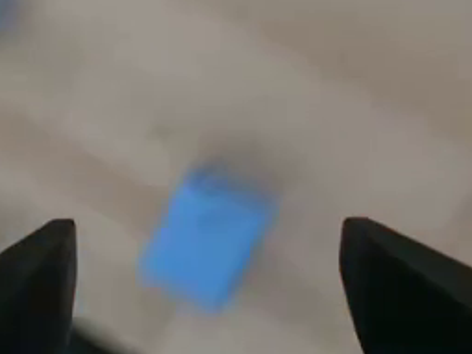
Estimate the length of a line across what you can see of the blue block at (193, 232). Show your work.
Physical size ~ 4.4 cm
Endpoints: (164, 217), (248, 261)
Size in the image = sqrt((248 - 164)**2 + (261 - 217)**2) = 95 px
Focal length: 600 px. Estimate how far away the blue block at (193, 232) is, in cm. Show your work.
Depth = focal length * physical size / size in the image = 600 * 4.4 / 95 = 27.8 cm
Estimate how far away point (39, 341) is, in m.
0.083
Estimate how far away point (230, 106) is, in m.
0.295
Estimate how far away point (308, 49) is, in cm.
28.0
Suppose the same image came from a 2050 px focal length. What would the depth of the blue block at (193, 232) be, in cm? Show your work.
Depth = focal length * physical size / size in the image = 2050 * 4.4 / 95 = 94.9 cm
